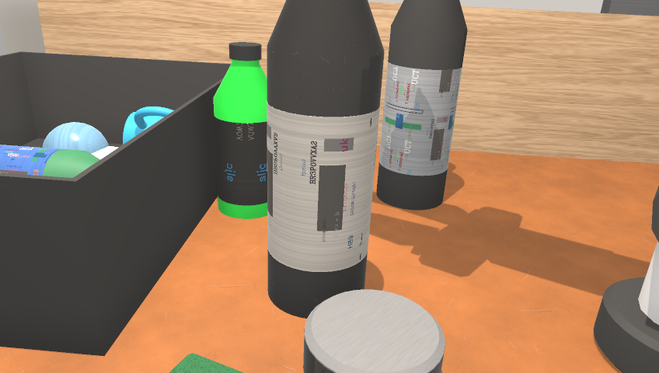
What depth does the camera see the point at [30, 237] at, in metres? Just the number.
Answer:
0.289
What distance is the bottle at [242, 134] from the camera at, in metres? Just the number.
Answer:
0.471
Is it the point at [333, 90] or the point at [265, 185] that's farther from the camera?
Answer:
point at [265, 185]
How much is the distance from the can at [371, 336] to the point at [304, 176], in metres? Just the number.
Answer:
0.106
